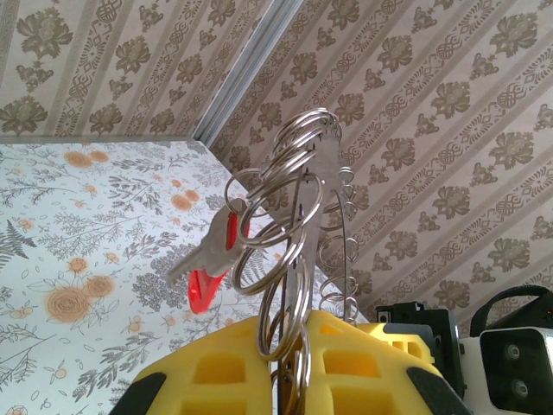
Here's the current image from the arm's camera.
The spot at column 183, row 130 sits 33.2 inches from the camera.
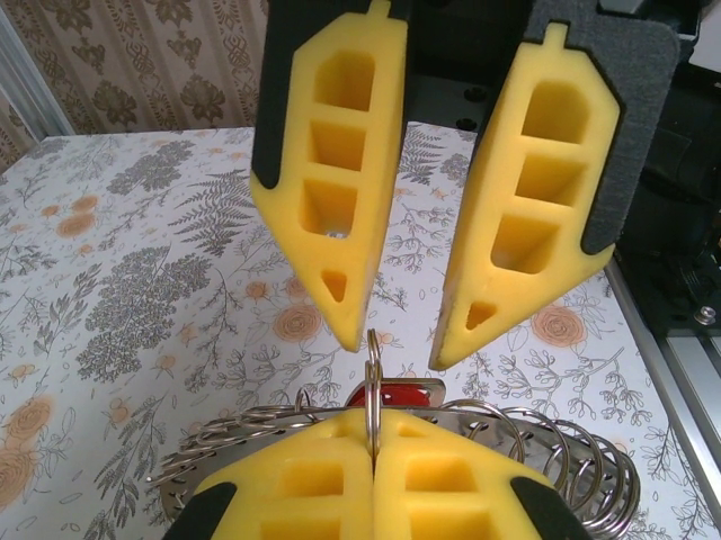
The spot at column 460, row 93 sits 4.8 inches from the camera.
